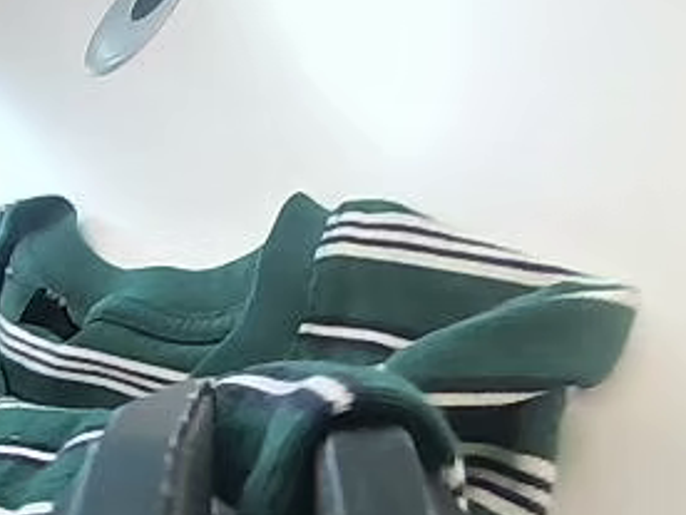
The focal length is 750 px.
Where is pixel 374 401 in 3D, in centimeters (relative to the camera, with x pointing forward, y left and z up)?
(7.8, -0.3, -1.5)

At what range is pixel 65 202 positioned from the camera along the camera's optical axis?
0.247 meters

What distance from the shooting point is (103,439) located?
0.235 feet

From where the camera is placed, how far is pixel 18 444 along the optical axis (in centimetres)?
16.8

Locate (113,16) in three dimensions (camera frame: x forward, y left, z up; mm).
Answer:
(334, 99, 102)

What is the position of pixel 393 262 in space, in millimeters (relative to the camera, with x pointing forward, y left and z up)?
(146, -9, -1)

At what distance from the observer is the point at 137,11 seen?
1.052 ft

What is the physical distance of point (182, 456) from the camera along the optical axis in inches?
2.72

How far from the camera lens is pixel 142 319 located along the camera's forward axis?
0.183 metres

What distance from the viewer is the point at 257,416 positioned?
79mm

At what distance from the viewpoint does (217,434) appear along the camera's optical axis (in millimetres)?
80

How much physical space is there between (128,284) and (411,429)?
134 millimetres

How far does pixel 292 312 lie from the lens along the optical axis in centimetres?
15.4
